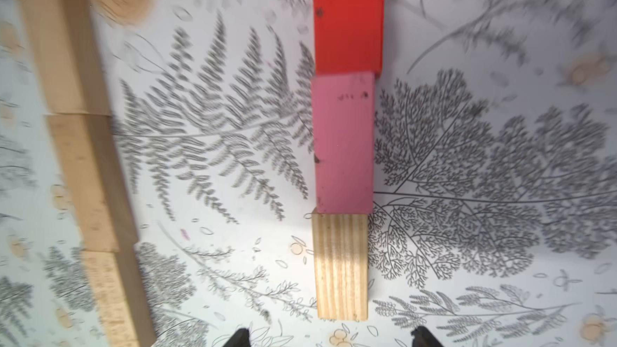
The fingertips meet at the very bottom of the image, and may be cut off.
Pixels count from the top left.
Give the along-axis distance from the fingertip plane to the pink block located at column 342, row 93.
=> 2.1 inches along the approach axis.
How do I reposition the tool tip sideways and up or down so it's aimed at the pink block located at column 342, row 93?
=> 0.2 inches right and 3.3 inches up should do it.
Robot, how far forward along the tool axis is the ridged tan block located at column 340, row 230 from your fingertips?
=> 1.7 inches forward.
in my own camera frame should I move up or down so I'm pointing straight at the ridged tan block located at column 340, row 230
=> Looks like up.
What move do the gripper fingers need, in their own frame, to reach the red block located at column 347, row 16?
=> The fingertips need to go 0.3 inches right, 4.4 inches up and 2.3 inches forward.
